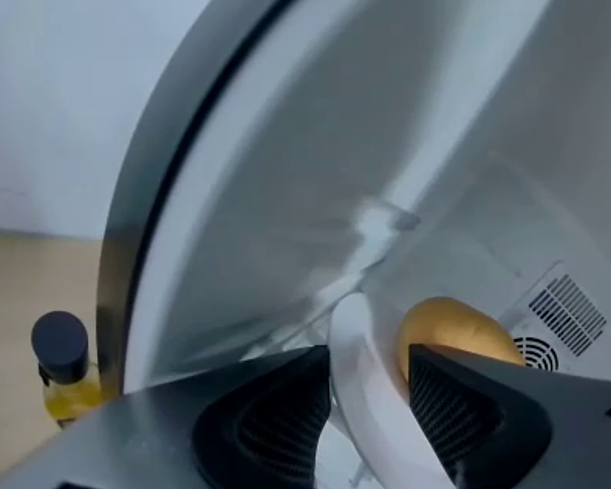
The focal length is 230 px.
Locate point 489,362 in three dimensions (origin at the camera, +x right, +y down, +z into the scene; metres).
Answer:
(0.056, 0.040, 0.055)

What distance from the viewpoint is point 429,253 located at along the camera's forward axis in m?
0.191

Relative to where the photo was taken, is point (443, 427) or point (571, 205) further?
point (571, 205)

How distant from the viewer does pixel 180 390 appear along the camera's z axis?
0.195 feet

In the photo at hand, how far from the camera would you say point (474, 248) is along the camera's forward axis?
0.169 meters

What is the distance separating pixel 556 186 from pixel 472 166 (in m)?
0.078

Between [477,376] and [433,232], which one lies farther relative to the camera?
[433,232]

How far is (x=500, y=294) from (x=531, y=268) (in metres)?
0.037

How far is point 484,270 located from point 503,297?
3.2 cm

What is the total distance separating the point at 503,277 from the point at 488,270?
0.016 meters

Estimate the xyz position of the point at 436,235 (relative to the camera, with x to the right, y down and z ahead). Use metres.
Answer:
(0.117, -0.007, 0.186)

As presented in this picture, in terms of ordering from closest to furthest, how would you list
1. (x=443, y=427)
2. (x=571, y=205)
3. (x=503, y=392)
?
(x=503, y=392) < (x=443, y=427) < (x=571, y=205)

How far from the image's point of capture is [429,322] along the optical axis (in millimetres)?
101

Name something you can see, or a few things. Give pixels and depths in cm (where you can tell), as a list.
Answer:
- round orange food (452, 330): 9.4 cm
- small bottle (59, 358)
- white plate (362, 379)

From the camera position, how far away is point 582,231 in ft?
0.359

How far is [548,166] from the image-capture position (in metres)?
0.121

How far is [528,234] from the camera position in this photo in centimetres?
14.0

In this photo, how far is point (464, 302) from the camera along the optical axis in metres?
0.176
